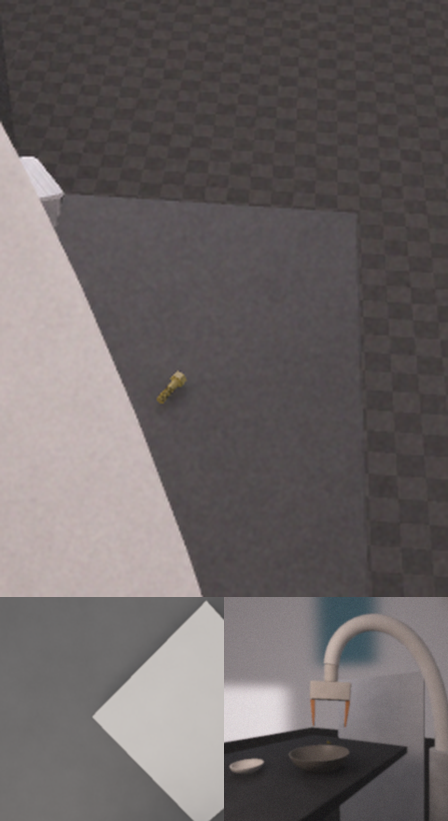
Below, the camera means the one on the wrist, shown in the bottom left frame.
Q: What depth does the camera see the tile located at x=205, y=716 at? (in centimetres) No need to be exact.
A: The depth is 21 centimetres.
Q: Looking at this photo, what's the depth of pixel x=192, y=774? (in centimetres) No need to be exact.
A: That's 21 centimetres.
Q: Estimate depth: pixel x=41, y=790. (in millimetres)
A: Pixel x=41, y=790 sits about 248 millimetres away.
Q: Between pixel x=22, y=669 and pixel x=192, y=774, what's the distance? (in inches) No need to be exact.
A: roughly 4 inches
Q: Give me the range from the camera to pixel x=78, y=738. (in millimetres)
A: The depth is 236 millimetres.
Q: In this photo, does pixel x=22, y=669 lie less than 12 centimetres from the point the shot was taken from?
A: No
